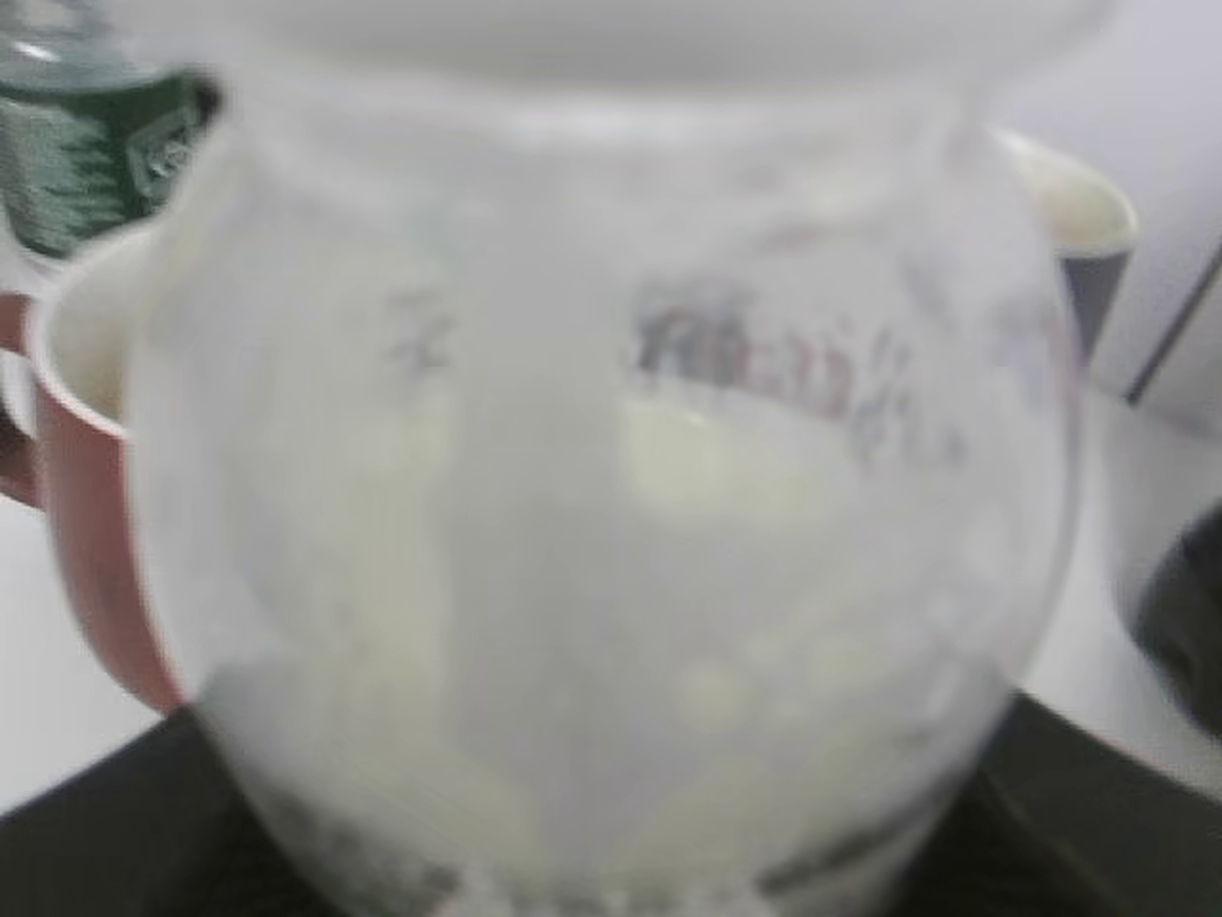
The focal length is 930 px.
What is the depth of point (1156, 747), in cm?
23.7
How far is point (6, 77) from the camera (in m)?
0.241
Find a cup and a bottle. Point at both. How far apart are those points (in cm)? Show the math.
Cup: at (1089, 214), depth ~ 28.5 cm
Bottle: at (100, 125), depth ~ 25.2 cm
Difference across the image ~ 28.1 cm
Depth difference = 28.5 - 25.2 = 3.3 cm
Total distance = sqrt(difference across the image**2 + depth difference**2) = sqrt(28.1**2 + 3.3**2) = 28.3 cm
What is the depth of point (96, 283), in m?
0.183
